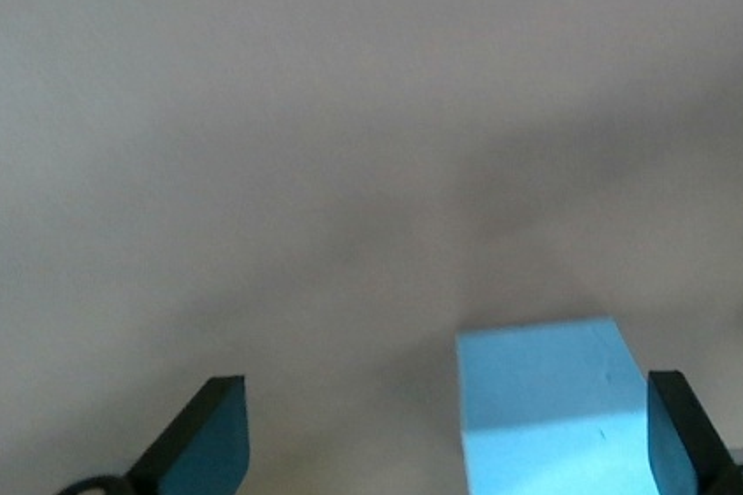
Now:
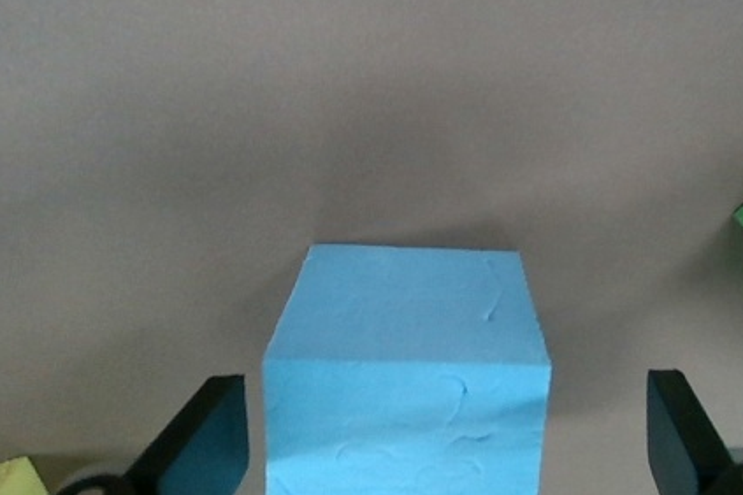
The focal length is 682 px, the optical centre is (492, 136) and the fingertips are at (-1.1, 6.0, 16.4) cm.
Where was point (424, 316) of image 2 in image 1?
[559, 383]
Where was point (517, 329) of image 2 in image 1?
[629, 384]
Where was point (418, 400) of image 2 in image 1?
[572, 447]
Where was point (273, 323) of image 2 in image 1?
[454, 404]
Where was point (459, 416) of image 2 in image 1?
[602, 456]
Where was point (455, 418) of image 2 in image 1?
[600, 457]
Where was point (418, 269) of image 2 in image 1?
[543, 345]
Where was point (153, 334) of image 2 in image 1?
[348, 417]
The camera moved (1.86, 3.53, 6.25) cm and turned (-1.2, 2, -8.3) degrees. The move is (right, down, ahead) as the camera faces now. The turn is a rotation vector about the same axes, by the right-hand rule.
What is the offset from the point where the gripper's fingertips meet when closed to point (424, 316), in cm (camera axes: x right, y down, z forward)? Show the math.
In image 1: (559, 383)
Lens distortion: small
Corrected for the turn = (559, 383) rotated by (1.2, -2, 8.3) degrees = (500, 372)
Disparity in x = 500 - 424 = 76 px
Pixels from centre = 500 - 492 = 8 px
Depth = (focal length * move right - pixels from centre * move ahead) / disparity = (682 * 1.86 - 8 * 6.25) / 76 = (1268.52 - 50) / 76 = 1218.52 / 76 = 16.0 cm
Right of the camera = (x - centre x) * depth / focal length = (424 - 492) * 16.0 / 682 = -1.6 cm
Down from the camera = (y - centre y) * depth / focal length = (316 - 136) * 16.0 / 682 = 4.2 cm
Offset = (right, down, depth) - fingertips = (-1.6, 4.2, 16.0) - (-1.1, 6.0, 16.4) = (-0.5, -1.8, -0.4) cm
Would the fingertips close on that exact spot? maybe
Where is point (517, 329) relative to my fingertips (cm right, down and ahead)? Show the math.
In image 1: (629, 384)
Lens distortion: small
Corrected for the turn = (629, 384) rotated by (1.2, -2, 8.3) degrees = (568, 382)
Disparity in y = 382 - 329 = 53 px
Pixels from centre = 382 - 136 = 246 px
Depth = (focal length * move down - pixels from centre * move ahead) / disparity = (682 * 3.53 - 246 * 6.25) / 53 = (2407.46 - 1537.5) / 53 = 869.96 / 53 = 16.4 cm
Right of the camera = (x - centre x) * depth / focal length = (517 - 492) * 16.4 / 682 = 0.6 cm
Down from the camera = (y - centre y) * depth / focal length = (329 - 136) * 16.4 / 682 = 4.6 cm
Offset = (right, down, depth) - fingertips = (0.6, 4.6, 16.4) - (-1.1, 6.0, 16.4) = (1.7, -1.4, 0.0) cm
Would the fingertips close on that exact spot? maybe
